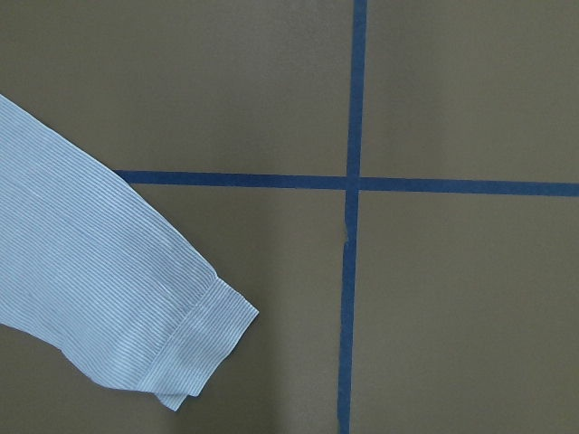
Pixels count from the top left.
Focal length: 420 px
Q1. How far is point column 166, row 346 from where the picture was taken? No need to be exact.
A1. That's 32 cm.

Q2. please estimate depth for point column 433, row 209
No need to be exact.
A2. 31 cm or so.

Q3. How far is it from point column 179, row 386 over to point column 125, row 23? No need to be exact.
A3. ~28 cm

Q4. Quick sanity check: point column 247, row 203 more than 20 cm out from the camera? (Y/N)
A4. Y

Q5. Depth to point column 125, row 23, please. No need to be exact.
A5. It's 32 cm away.

Q6. So how far away from us is point column 390, row 327 in this picture? No need to be exact.
A6. Somewhere near 32 cm.

